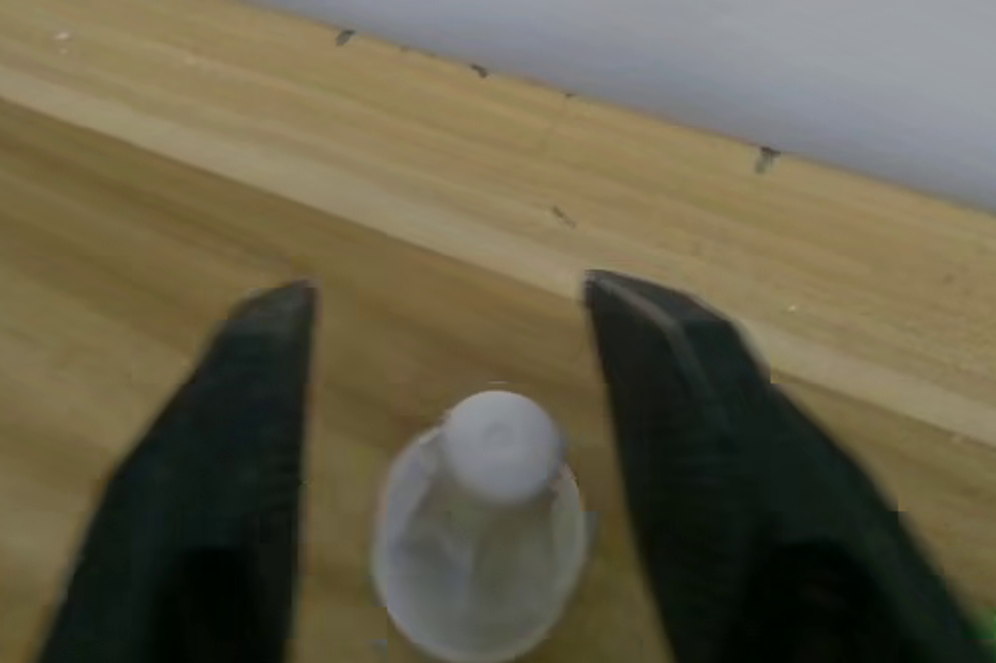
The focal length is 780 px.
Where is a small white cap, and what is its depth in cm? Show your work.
Location: (499, 442)
Endpoints: (459, 405), (544, 490)
Apparent span = sqrt((544 - 459)**2 + (490 - 405)**2) = 120 px
True span ~ 1.4 cm
Depth = focal length * true span / apparent span = 780 * 1.4 / 120 = 9.1 cm
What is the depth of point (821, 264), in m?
0.160
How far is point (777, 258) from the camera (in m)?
0.161
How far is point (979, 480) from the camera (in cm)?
12.7
